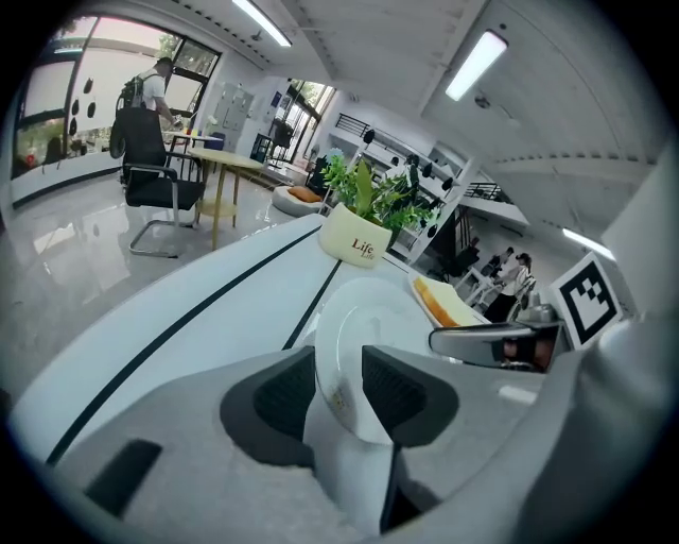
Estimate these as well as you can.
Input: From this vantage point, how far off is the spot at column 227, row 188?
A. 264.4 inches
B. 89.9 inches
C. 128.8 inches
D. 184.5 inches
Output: B.
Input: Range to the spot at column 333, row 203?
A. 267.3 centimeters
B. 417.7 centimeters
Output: A.
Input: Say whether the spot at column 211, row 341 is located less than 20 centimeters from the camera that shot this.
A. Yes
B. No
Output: A.
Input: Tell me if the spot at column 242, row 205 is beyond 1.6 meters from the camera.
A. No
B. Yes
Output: B.
